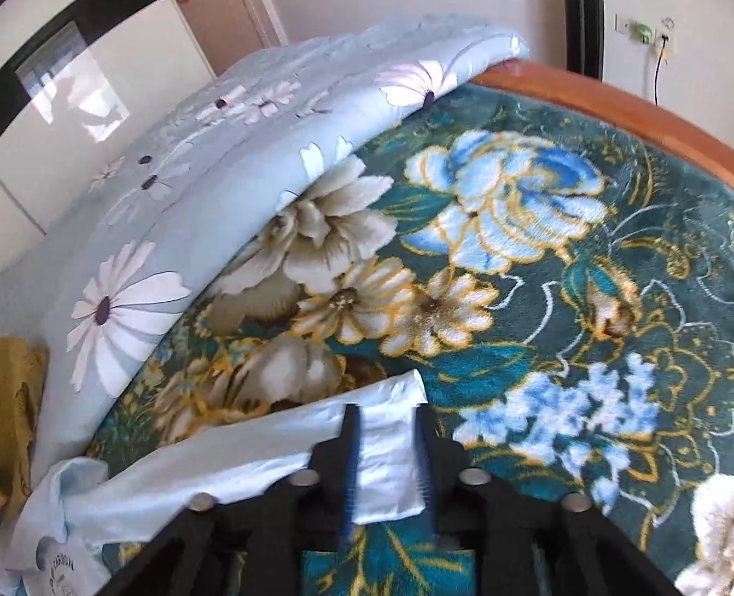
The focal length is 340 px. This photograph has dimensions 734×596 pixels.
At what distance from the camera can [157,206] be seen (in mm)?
388

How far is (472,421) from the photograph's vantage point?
7.14 inches

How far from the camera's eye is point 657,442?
131 mm

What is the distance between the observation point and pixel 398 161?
33.1 centimetres

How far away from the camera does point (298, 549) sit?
0.185 ft

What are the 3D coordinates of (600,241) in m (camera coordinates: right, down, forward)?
(0.185, -0.050, 0.219)

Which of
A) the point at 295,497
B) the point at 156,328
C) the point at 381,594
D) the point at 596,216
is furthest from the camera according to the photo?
the point at 156,328

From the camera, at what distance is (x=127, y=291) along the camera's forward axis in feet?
0.985

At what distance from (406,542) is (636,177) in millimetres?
377

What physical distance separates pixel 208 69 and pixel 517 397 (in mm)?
1712

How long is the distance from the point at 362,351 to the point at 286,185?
20.0cm

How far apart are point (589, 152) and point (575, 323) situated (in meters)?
0.217

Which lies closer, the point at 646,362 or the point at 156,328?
the point at 646,362

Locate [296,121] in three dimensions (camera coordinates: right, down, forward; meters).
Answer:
(-0.082, -0.202, 0.339)

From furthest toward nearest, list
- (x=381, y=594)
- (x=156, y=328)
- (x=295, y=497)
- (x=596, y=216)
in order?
(x=156, y=328) → (x=596, y=216) → (x=381, y=594) → (x=295, y=497)

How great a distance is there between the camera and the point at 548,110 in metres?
0.333

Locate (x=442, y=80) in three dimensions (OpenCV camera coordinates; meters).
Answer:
(0.093, -0.289, 0.369)

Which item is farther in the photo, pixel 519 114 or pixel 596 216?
pixel 519 114

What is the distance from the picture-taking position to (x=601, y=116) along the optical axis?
0.309 meters

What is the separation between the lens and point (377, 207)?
0.992 feet

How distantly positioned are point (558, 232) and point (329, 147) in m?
0.243

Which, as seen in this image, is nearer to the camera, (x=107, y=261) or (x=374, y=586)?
(x=374, y=586)

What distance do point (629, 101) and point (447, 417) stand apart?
0.514 meters
